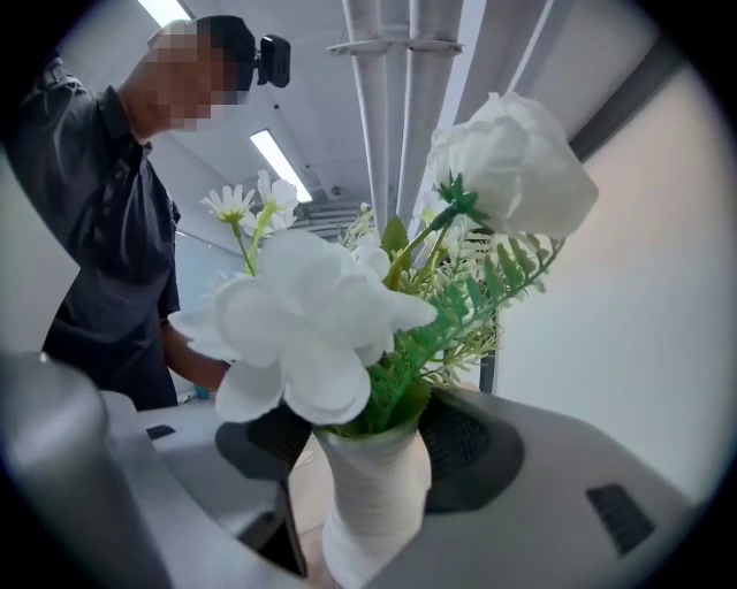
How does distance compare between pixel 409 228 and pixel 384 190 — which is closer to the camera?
pixel 384 190

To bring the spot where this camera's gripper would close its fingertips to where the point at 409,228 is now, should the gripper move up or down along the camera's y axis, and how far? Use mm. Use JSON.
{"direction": "up", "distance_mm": 698}

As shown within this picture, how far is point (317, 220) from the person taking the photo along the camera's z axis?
280.3 centimetres

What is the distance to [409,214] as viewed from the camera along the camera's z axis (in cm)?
128.5

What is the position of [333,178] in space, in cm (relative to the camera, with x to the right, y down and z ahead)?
(-51.1, -174.3, 223.3)

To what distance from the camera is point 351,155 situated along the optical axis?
1.836 metres

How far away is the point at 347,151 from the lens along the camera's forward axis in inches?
69.32

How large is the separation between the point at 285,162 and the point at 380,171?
1.294 metres

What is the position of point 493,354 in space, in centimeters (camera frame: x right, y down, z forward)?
(86.5, 39.4, 102.7)

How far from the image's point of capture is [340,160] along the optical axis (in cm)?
190.4

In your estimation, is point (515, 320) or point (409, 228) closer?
point (515, 320)

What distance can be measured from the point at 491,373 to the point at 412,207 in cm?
132.9

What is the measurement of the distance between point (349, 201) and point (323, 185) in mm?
568

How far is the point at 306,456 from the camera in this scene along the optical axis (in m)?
0.373

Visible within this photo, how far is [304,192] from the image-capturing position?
1.941 metres

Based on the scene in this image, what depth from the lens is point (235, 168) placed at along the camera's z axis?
1751mm

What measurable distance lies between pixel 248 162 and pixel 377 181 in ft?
7.051

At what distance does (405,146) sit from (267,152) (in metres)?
1.459

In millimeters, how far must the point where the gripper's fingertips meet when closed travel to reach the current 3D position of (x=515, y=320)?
1171

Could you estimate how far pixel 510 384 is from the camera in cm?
84.6

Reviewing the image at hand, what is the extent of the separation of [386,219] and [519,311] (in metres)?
1.183

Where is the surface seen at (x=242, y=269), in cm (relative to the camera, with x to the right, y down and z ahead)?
(-241.5, -54.4, 290.3)

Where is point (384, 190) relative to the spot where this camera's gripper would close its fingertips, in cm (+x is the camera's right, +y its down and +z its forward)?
(10.8, -75.0, 91.4)
